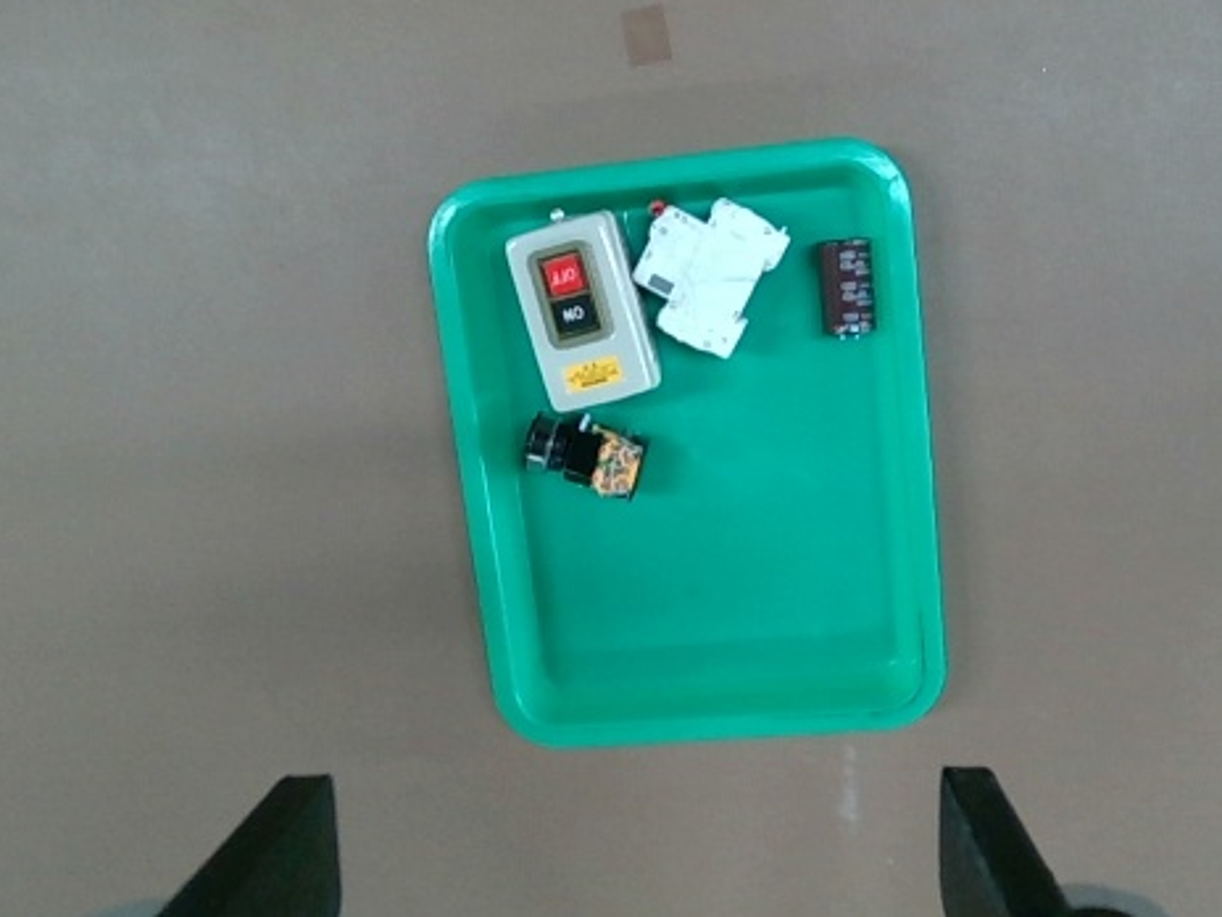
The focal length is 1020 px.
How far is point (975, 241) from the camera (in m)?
0.562
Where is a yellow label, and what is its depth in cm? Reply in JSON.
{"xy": [599, 372], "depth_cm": 54.3}
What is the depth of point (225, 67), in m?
0.580
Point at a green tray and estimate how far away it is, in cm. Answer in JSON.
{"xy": [757, 596], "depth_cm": 60.6}
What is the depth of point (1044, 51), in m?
0.542
